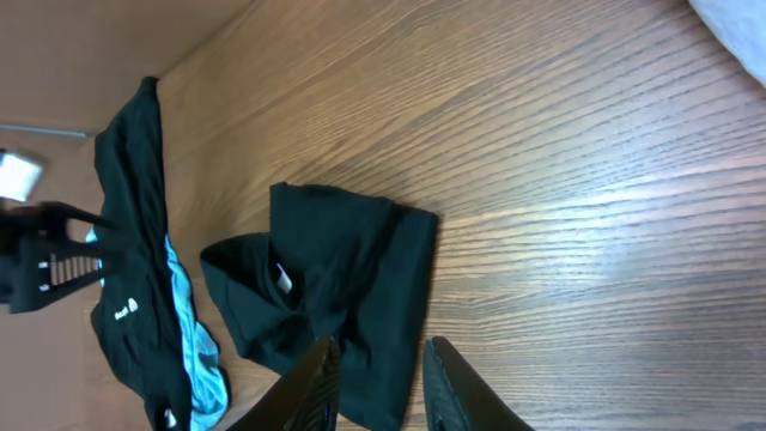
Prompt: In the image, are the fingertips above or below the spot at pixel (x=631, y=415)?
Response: Above

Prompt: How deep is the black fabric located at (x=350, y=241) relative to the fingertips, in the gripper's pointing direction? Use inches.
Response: 10.8

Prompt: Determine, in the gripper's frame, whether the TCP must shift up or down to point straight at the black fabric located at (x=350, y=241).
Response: down

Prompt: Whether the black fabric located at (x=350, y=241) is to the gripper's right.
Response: No

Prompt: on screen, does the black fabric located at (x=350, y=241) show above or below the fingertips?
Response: Above

